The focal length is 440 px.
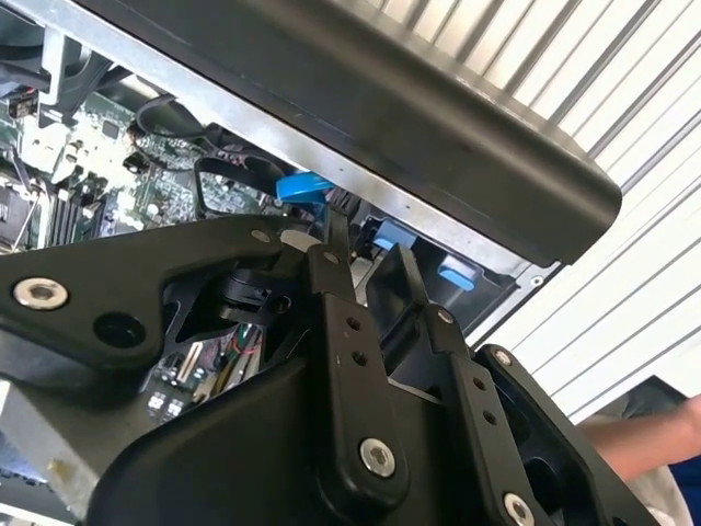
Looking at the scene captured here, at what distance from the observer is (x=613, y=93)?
280mm

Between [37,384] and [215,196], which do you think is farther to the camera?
[215,196]

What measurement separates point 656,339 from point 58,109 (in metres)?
0.469

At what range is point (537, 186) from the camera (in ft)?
0.505

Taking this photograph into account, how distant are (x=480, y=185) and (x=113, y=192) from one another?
30.5 cm

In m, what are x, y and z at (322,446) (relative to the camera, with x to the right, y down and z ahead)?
(-0.004, 0.029, 0.067)

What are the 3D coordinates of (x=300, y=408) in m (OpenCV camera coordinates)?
(-0.008, 0.026, 0.076)

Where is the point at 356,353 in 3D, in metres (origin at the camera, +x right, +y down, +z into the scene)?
(0.002, 0.018, 0.085)

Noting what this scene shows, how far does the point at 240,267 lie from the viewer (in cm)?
10.6

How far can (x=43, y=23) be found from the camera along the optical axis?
0.140 m

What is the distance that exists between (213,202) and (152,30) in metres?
0.211

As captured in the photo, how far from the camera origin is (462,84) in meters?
0.146

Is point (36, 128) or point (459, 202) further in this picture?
point (36, 128)

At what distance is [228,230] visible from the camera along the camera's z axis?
0.361ft

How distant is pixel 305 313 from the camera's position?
0.102 meters

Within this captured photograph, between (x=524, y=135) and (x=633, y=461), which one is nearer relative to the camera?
(x=524, y=135)

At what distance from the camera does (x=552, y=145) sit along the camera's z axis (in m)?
0.153

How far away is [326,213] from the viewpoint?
0.154 m

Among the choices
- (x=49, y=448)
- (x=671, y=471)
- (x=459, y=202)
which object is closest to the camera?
(x=49, y=448)

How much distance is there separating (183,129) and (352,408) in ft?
0.982

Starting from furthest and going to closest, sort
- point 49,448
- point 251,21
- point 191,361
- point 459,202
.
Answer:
point 191,361 > point 459,202 > point 251,21 > point 49,448

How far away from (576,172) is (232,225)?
0.122m

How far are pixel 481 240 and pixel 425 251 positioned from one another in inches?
1.48
